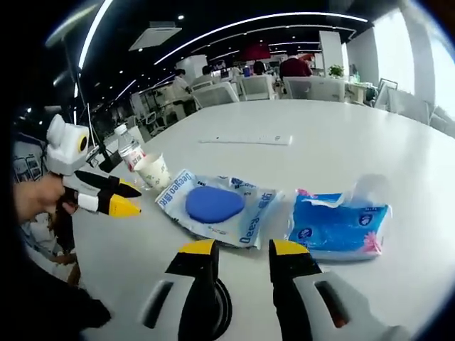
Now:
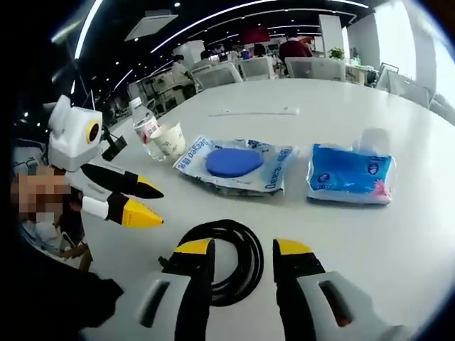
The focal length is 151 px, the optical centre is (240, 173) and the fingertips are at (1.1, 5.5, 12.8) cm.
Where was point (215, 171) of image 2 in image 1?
[193, 214]
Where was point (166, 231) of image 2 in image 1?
[148, 262]
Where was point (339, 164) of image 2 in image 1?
[325, 217]
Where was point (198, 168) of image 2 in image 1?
[178, 207]
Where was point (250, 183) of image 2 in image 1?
[225, 234]
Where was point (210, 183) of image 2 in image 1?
[186, 229]
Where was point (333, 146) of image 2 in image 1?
[318, 199]
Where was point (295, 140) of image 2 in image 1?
[282, 179]
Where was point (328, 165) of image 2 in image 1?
[312, 219]
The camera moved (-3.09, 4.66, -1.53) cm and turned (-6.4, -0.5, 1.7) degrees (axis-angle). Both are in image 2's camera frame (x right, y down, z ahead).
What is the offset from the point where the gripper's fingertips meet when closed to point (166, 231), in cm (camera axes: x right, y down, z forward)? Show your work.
Match in image 1: (148, 262)
Lens distortion: too large to triangulate
Estimated depth ≈ 20.7 cm
Right of the camera ≈ -11.9 cm
Down from the camera ≈ 9.2 cm
Offset = (right, down, depth) - fingertips = (-11.9, 9.2, 20.7) - (1.1, 5.5, 12.8) = (-13.0, 3.7, 7.9) cm
Between the fingers? no
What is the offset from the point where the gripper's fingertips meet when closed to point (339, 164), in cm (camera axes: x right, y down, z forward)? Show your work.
Match in image 1: (325, 217)
Lens distortion: too large to triangulate
Estimated depth ≈ 17.5 cm
Right of the camera ≈ 13.7 cm
Down from the camera ≈ -1.3 cm
Offset = (right, down, depth) - fingertips = (13.7, -1.3, 17.5) - (1.1, 5.5, 12.8) = (12.6, -6.8, 4.7) cm
Between the fingers? no
